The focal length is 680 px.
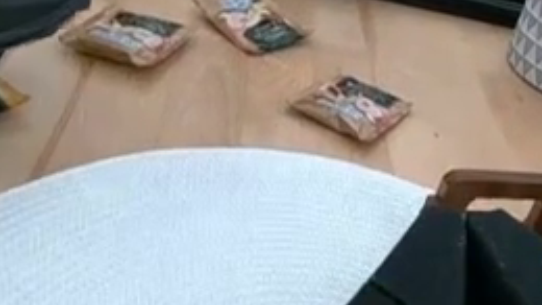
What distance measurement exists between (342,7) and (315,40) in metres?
0.081

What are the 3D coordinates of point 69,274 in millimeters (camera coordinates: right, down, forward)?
(-82, 50, 304)

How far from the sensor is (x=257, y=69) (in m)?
0.475

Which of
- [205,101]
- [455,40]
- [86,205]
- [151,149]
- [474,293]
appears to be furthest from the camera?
[455,40]

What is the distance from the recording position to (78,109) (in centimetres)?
40.0

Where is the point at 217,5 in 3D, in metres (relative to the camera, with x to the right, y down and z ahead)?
(-0.039, -0.114, 0.531)

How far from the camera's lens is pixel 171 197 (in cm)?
35.4

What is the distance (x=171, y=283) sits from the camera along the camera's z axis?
30.9 centimetres

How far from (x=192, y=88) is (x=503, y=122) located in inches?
8.96

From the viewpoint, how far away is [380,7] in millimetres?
613

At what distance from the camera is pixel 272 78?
47.0cm

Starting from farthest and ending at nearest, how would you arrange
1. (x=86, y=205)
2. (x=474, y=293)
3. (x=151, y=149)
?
(x=151, y=149), (x=86, y=205), (x=474, y=293)

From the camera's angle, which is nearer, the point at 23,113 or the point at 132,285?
the point at 132,285

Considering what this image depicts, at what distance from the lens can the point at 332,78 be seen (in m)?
0.481

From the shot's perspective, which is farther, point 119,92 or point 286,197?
point 119,92

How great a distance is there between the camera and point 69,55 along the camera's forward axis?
44.3cm

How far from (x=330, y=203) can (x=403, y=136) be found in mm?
98

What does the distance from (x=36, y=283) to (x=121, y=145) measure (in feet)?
0.338

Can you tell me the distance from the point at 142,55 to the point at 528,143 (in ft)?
0.896

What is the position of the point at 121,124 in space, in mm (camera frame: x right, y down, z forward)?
(-81, -16, 396)

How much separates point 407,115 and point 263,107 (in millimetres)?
104

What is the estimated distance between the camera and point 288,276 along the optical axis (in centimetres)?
32.4

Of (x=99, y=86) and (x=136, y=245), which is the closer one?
(x=136, y=245)
